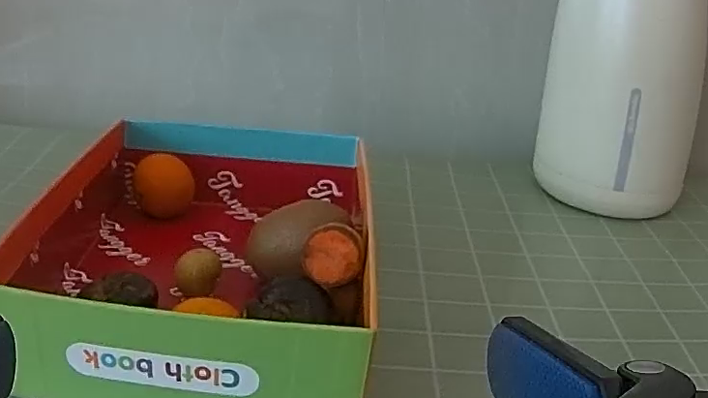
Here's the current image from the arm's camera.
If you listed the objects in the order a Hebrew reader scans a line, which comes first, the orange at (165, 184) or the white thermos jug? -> The white thermos jug
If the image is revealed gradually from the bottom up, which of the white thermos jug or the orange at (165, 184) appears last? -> The white thermos jug
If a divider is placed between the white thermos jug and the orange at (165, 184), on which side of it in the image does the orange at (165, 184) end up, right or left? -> Left
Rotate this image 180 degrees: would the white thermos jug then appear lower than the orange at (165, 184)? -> Yes
